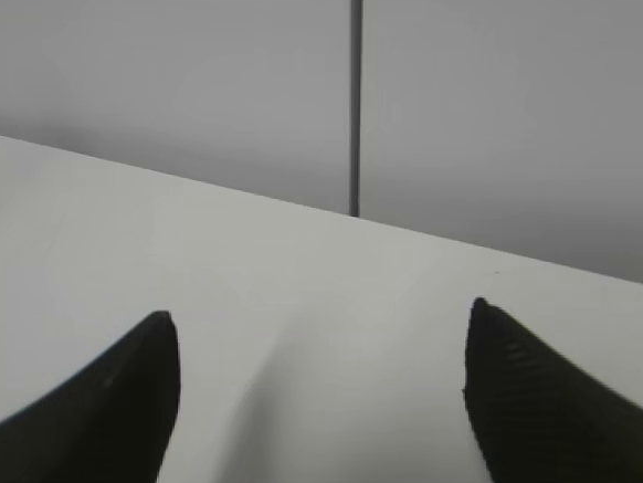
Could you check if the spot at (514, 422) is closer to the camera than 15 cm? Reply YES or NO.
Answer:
YES
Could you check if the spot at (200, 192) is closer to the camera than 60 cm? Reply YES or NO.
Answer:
YES
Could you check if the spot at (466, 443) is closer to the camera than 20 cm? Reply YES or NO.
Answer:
YES
